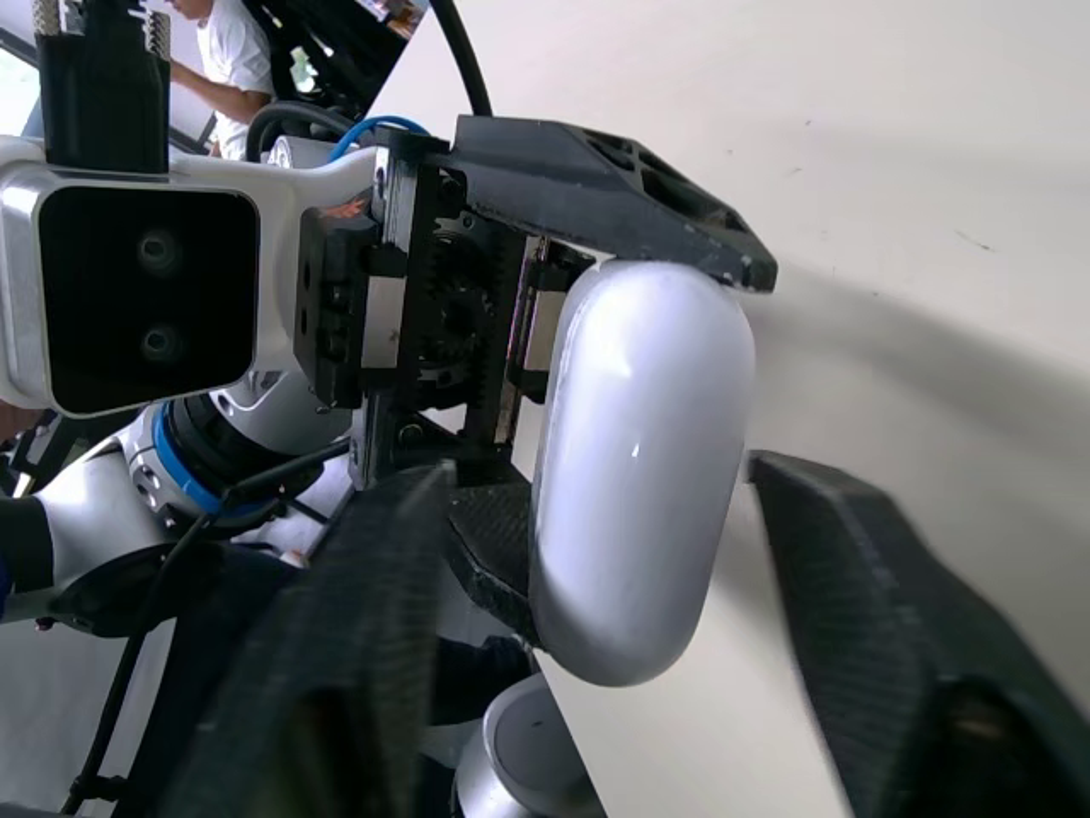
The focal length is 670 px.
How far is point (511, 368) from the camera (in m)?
0.149
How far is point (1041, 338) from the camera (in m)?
0.149
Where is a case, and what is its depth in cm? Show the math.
Location: (639, 460)
Endpoints: (604, 686), (670, 263)
Size in pixels = sqrt((670 - 604)^2 + (686 - 263)^2) = 428 px
Physical size ≈ 5.1 cm
Depth = focal length * physical size / size in pixels = 670 * 5.1 / 428 = 8.0 cm
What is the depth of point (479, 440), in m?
0.150
